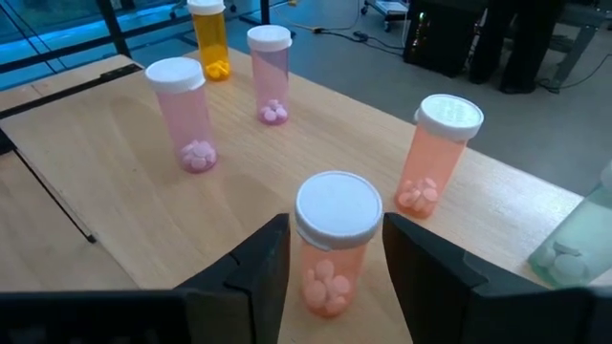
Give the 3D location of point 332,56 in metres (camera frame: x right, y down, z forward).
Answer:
(0.173, -0.968, 2.603)

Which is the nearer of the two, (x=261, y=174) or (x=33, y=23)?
(x=261, y=174)

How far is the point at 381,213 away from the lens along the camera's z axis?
0.09 m

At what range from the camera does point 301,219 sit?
0.09 m

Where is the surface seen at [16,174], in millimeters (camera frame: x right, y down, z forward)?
(-363, 4, 376)

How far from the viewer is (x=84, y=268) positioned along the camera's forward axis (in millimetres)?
293

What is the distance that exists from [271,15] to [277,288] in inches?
141.17

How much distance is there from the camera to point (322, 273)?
0.10 metres

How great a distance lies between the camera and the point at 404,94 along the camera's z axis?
221.3cm

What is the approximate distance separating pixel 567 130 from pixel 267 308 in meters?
2.51

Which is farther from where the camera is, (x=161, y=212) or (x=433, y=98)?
(x=161, y=212)

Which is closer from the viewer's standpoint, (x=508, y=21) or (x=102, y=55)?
(x=508, y=21)

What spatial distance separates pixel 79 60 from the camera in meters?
2.36

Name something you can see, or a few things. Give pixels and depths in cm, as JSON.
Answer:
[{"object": "teal-green bottle", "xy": [574, 250], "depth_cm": 13.1}, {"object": "shelf", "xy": [114, 191], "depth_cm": 17.1}, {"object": "salmon bottle", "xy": [334, 243], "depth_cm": 8.7}]

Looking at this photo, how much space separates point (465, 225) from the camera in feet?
0.54

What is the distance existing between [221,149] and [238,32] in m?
3.06

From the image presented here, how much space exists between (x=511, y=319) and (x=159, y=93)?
0.16 m

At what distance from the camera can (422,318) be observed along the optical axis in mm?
77
